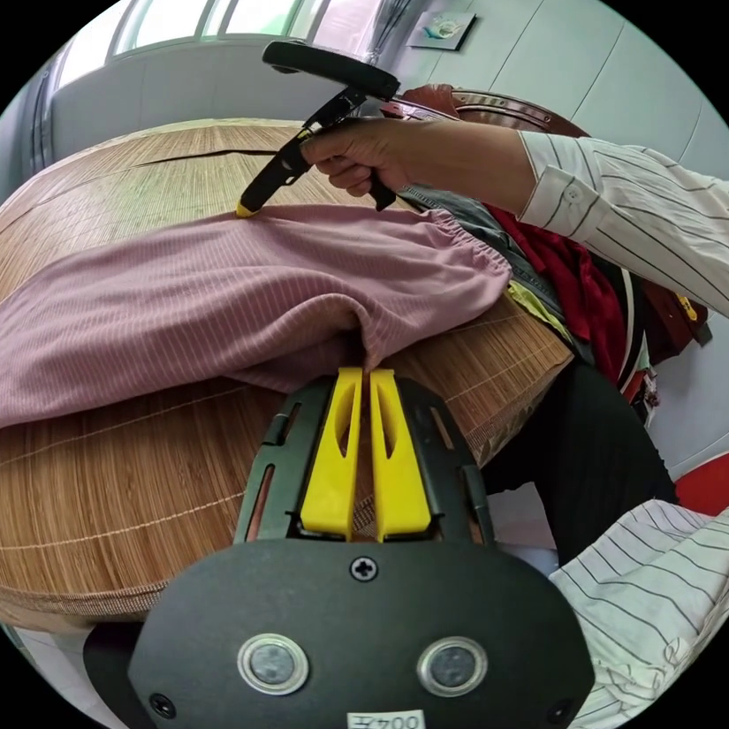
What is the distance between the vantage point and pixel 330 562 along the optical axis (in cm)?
4.5

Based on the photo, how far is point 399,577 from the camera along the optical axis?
4.2cm

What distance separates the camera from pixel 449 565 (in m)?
0.044

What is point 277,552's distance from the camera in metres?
0.046

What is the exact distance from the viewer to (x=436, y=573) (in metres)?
0.042

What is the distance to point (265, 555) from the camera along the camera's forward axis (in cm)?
4.5

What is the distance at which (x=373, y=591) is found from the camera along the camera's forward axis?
40mm

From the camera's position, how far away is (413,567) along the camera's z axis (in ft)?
0.144
